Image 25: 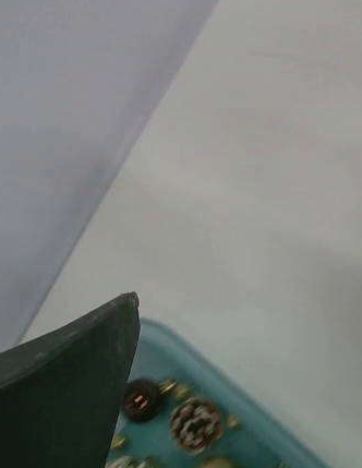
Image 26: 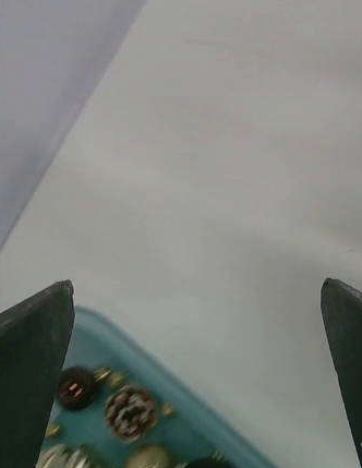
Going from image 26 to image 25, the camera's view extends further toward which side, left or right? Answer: Left.
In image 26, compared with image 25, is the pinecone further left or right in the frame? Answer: Left.
